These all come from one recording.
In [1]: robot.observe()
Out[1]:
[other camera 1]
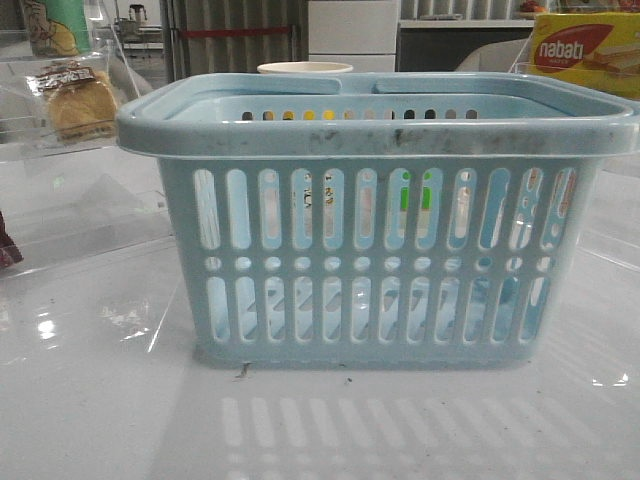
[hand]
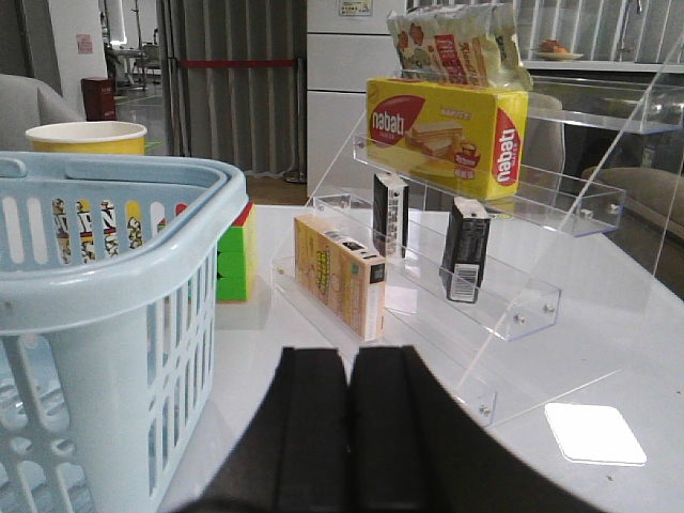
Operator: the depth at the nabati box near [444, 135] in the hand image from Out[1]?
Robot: ~48.7 cm
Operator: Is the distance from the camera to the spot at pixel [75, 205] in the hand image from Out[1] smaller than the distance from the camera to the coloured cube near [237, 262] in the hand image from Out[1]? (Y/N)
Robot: Y
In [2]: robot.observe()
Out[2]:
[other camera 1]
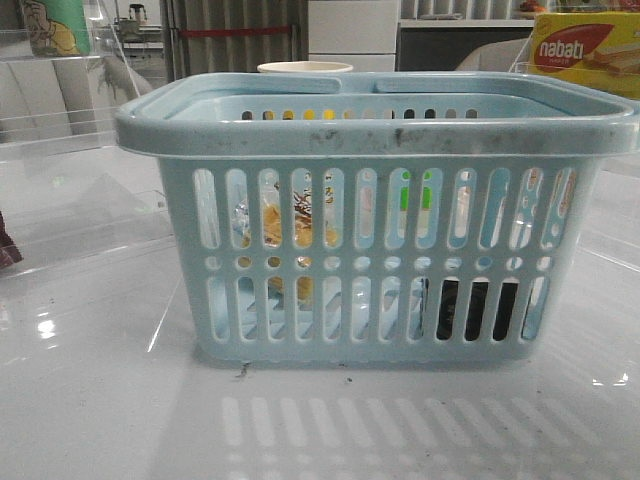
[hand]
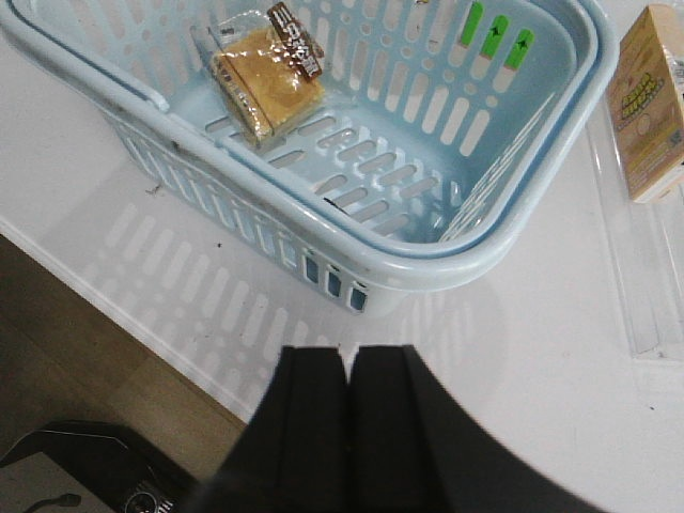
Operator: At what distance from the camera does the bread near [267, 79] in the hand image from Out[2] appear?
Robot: ~42.5 cm
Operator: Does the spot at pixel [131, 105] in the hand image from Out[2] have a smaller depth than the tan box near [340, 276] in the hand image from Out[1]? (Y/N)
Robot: Y
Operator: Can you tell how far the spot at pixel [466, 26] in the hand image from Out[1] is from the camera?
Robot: ~47.7 cm
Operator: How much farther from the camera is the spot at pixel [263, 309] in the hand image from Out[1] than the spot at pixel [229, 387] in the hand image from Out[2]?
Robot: 18.5 cm
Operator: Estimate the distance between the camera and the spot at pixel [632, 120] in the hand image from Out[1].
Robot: ~36.8 cm
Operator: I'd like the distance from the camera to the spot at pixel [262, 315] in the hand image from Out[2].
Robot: ~40.8 cm
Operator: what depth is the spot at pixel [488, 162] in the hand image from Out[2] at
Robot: ~42.1 cm
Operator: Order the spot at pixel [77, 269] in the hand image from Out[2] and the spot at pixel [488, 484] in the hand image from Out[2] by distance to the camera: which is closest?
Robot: the spot at pixel [488, 484] in the hand image from Out[2]
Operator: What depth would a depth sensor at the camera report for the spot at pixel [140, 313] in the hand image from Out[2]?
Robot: ~40.2 cm
